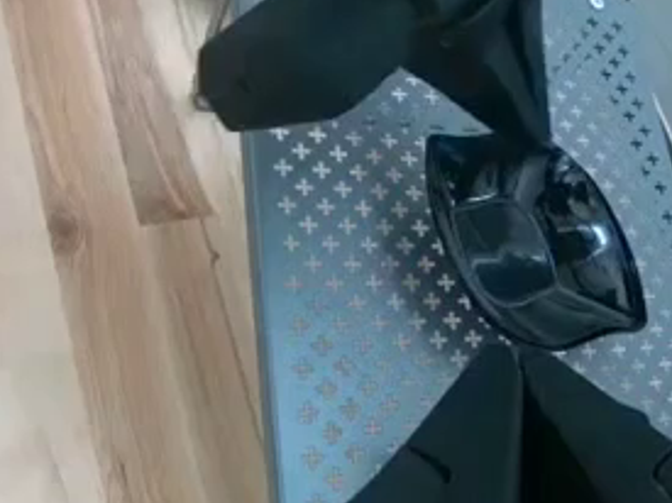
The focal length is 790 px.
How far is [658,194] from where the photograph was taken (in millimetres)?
379

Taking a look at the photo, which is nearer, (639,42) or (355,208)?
(355,208)

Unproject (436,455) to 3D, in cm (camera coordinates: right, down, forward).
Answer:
(0.9, 1.9, 7.3)

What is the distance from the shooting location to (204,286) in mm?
437

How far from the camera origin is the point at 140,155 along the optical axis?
1.489ft

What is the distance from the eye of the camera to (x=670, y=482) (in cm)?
6.5

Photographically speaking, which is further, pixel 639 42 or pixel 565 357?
pixel 639 42

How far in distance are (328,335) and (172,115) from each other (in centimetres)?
21.9

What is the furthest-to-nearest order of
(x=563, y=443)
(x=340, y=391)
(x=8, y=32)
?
(x=8, y=32), (x=340, y=391), (x=563, y=443)

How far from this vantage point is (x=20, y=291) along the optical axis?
1.340 feet

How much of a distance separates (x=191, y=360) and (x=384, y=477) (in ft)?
1.184

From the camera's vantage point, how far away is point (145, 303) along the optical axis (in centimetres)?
42.4

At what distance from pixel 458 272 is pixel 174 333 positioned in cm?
17.4

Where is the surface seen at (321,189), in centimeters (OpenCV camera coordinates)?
(-0.5, -2.5, 32.2)

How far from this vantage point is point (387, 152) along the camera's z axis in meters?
0.339

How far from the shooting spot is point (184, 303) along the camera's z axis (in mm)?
430

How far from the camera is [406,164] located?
341 millimetres

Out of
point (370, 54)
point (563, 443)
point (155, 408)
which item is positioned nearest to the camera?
point (563, 443)

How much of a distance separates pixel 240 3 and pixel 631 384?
0.234 meters

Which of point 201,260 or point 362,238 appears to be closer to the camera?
point 362,238

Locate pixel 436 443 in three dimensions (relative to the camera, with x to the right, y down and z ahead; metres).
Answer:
(0.010, 0.018, 0.075)

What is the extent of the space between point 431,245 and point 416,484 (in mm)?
265

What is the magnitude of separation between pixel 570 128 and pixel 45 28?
0.967 feet
